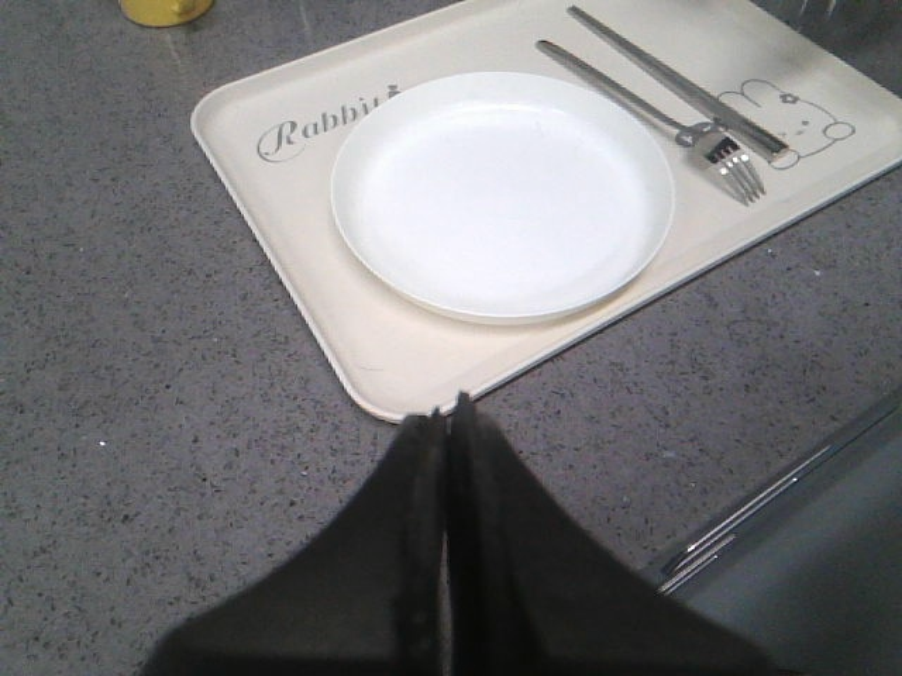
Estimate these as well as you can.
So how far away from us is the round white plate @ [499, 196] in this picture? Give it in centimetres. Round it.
Maybe 39cm.
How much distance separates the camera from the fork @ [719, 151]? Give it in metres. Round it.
Close to 0.39m.
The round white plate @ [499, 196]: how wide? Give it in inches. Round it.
Looks like 7in.
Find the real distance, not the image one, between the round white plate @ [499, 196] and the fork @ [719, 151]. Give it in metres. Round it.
About 0.13m.
